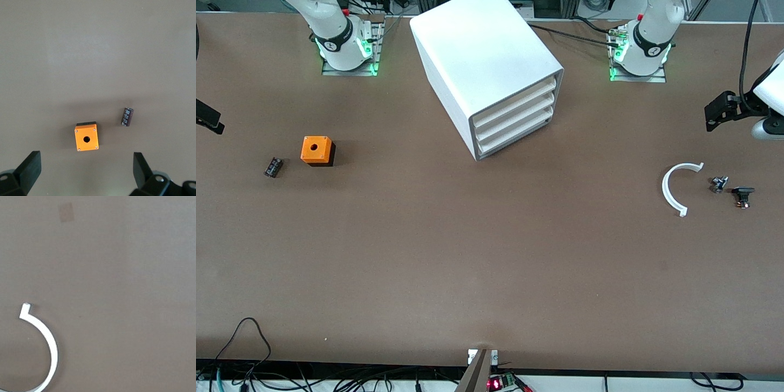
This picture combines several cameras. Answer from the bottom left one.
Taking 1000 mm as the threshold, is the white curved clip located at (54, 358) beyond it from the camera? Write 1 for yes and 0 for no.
0
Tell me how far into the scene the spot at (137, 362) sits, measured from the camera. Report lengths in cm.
58.4
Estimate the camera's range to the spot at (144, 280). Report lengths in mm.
577
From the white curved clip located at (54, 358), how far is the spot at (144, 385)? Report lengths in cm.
16.5
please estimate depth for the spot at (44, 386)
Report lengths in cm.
57.9
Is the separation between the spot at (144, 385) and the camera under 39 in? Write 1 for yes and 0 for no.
1
